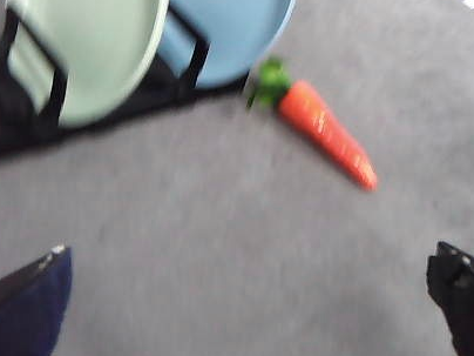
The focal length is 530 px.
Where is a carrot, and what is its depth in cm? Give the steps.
Pixel: (296, 101)
Endpoints: (259, 79), (368, 157)
Size in pixels = sqrt((368 - 259)^2 + (157 - 79)^2) = 134 px
Actual size: about 14.8 cm
Distance = focal length * actual size / size in pixels = 530 * 14.8 / 134 = 58.5 cm
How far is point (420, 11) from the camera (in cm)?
90.0
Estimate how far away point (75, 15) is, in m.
0.494
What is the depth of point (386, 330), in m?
0.439
